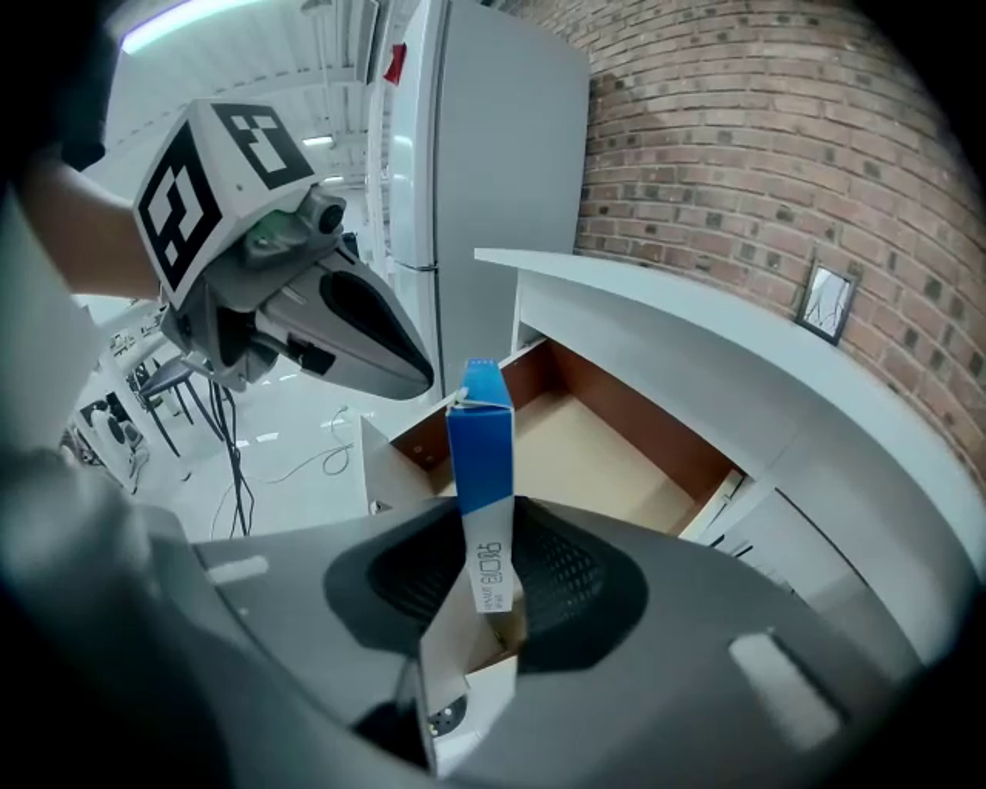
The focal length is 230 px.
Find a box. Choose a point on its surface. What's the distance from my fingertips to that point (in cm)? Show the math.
Where the fingertips would meet: at (477, 494), depth ≈ 10.7 cm
Box: at (481, 415), depth ≈ 8.4 cm
Ahead = object depth - fingertip depth = 8.4 - 10.7 = -2.3 cm
Right of the fingertips ≈ 0.3 cm
Down from the fingertips ≈ -4.2 cm
Distance = √(ahead² + right² + down²) = √((-2.3)² + 0.3² + (-4.2)²) = 4.8 cm
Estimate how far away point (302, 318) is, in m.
0.091
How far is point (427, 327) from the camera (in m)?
0.656
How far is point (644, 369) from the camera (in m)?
0.169
